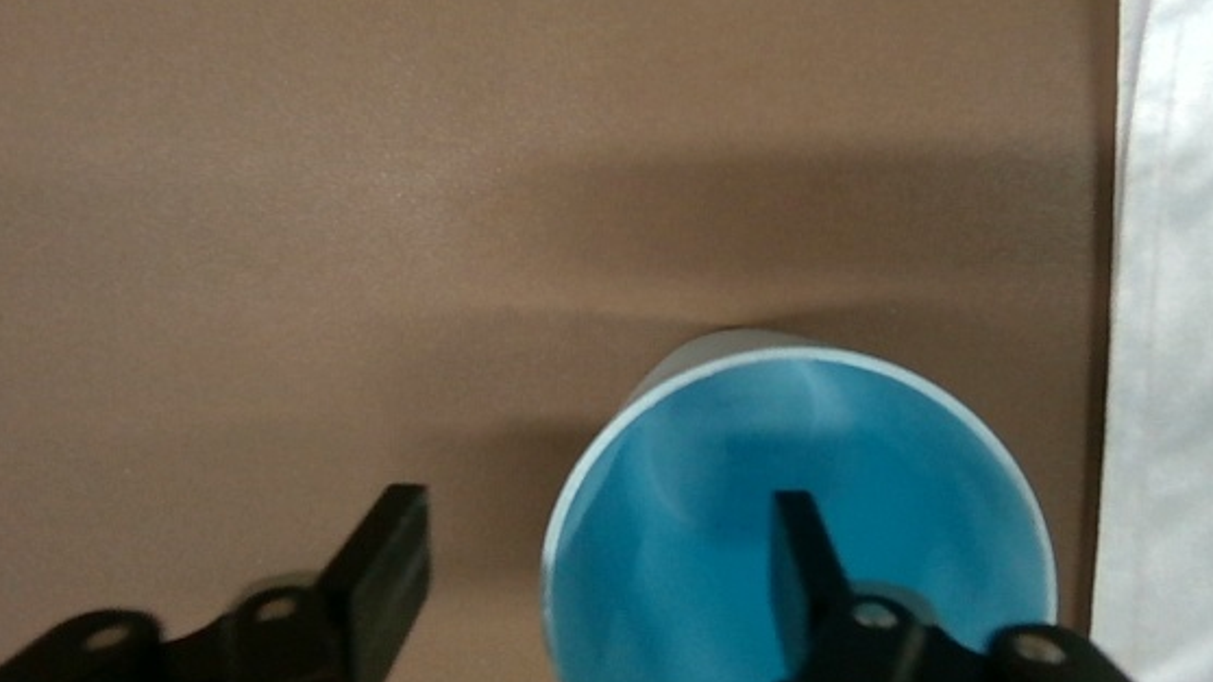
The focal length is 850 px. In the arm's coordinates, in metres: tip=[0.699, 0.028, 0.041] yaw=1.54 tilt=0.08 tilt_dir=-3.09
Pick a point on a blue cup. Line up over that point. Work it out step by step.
Blue cup: pixel (656, 547)
Spot straight below the gripper: (598, 549)
Gap right in the picture ~ 0.010 m
Gap up in the picture ~ -0.012 m
Picture right, in the arm's axes = (cos(yaw), sin(yaw)) = (cos(1.54), sin(1.54)) = (0.031, 1.000)
Picture up, in the arm's axes = (-sin(yaw), cos(yaw)) = (-1.000, 0.031)
Move = gap right * picture right + gap up * picture up = 0.010 * (0.031, 1.000) + (-0.012) * (-1.000, 0.031) = (0.012, 0.010) m
Goal = tip + move = (0.699, 0.028) + (0.012, 0.010) = (0.711, 0.038) m
Length of the move = sqrt(0.012**2 + 0.010**2) = 0.016 m
Lined up already (within 0.02 m)? 0.016 < 0.02, so yes
